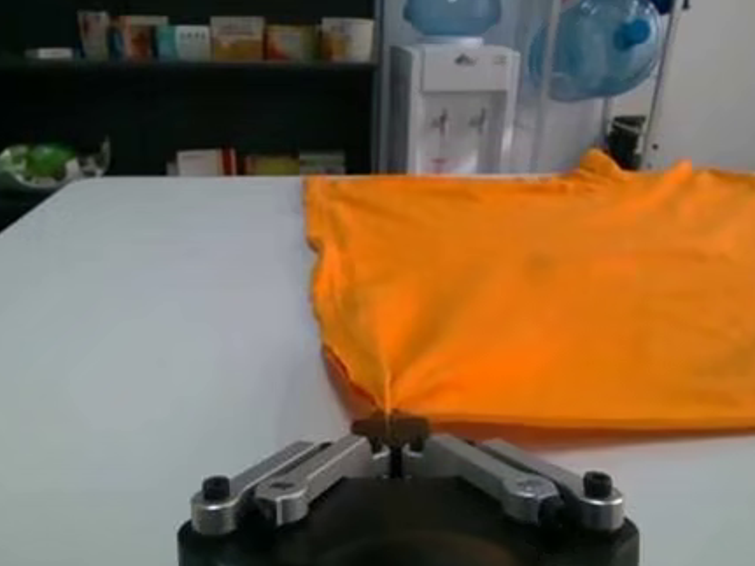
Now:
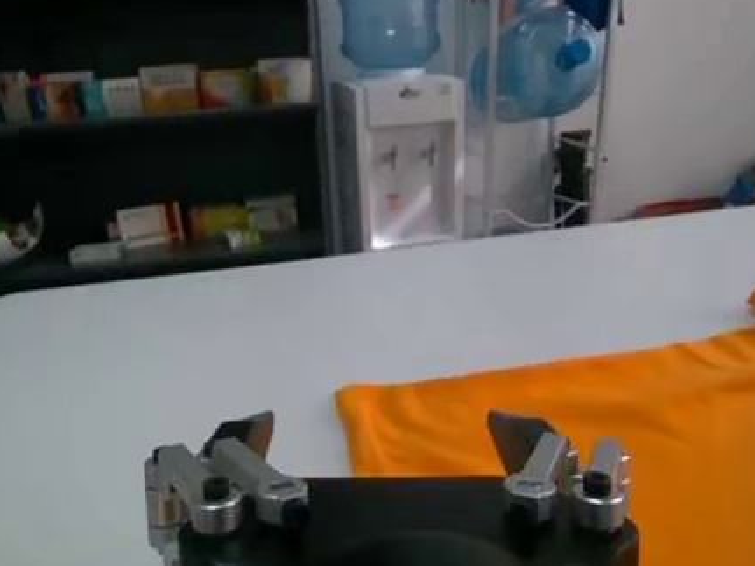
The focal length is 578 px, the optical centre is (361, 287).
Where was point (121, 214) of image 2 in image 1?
[181, 155]
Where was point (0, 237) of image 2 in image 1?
[72, 163]
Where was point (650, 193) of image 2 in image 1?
hidden
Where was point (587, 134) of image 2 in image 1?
[641, 119]
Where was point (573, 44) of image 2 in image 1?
[633, 24]
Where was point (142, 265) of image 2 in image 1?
hidden
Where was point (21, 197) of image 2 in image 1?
[92, 131]
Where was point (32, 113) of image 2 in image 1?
[110, 51]
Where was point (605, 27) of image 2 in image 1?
[669, 11]
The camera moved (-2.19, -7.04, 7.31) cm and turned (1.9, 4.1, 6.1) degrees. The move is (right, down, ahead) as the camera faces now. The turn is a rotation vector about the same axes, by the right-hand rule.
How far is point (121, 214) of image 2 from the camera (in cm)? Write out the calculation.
Match in image 1: (181, 155)
Lens distortion: small
Corrected for the turn = (181, 155) rotated by (-1.9, -4.1, -6.1) degrees = (124, 194)
Shift in y = 194 − 214 = -20 px
Pixels from centre = 194 − 287 = -93 px
Depth = (focal length × move down − pixels from centre × move ahead) ÷ shift = (578 × (-7.04) − (-93) × 7.31) ÷ (-20) = (-4069.12 − (-679.83)) ÷ (-20) = -3389.29 ÷ (-20) = 169.5 cm
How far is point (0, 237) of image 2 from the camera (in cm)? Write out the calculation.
Match in image 1: (72, 163)
Lens distortion: small
Corrected for the turn = (72, 163) rotated by (-1.9, -4.1, -6.1) degrees = (9, 213)
Shift in y = 213 − 237 = -24 px
Pixels from centre = 213 − 287 = -74 px
Depth = (focal length × move down − pixels from centre × move ahead) ÷ shift = (578 × (-7.04) − (-74) × 7.31) ÷ (-24) = (-4069.12 − (-540.94)) ÷ (-24) = -3528.18 ÷ (-24) = 147.0 cm
